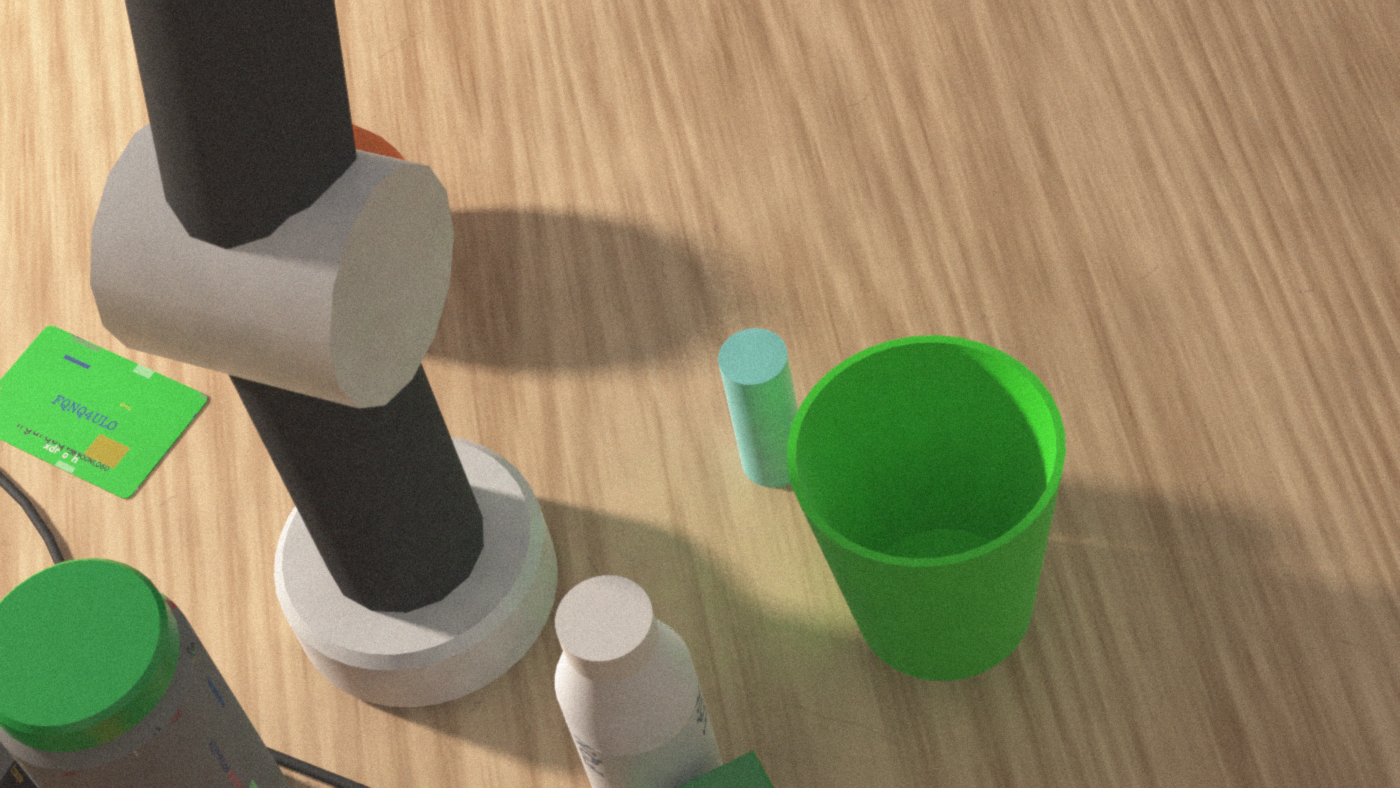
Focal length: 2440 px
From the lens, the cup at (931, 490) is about 86.1 cm away.
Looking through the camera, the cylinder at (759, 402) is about 85.7 cm away.
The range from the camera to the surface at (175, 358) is 73.7 cm.
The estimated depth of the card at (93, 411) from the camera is 96.7 cm.
